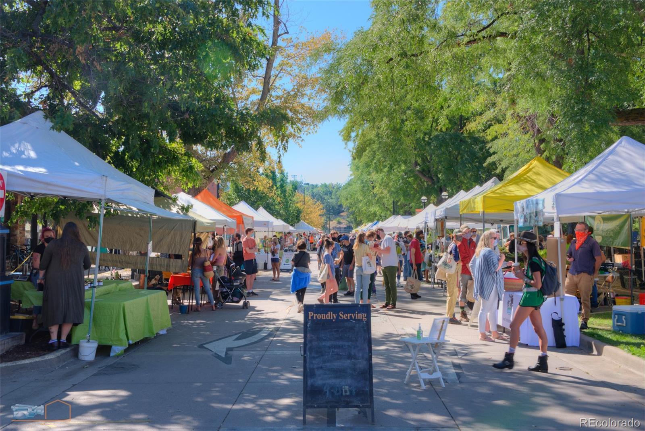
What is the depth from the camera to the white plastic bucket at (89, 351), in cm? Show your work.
Edge pixels: (87, 339), (87, 361)
True size parallel to the image plane ≈ 31.1 cm
Size in pixels = 361 - 339 = 22 px
Focal length ≈ 550 px
Distance from the camera = focal length · true size / size in pixels = 550 · 31.1 / 22 = 777.5 cm
